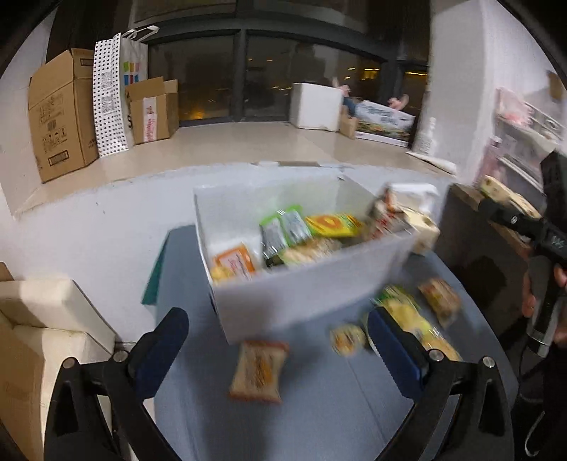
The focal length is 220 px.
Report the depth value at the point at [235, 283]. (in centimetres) 18.2
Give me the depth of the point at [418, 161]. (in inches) 23.6
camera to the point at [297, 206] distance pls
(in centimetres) 41.0
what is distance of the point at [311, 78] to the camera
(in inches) 28.9
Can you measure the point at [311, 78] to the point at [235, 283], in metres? 0.949
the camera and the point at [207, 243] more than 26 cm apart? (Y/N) Y
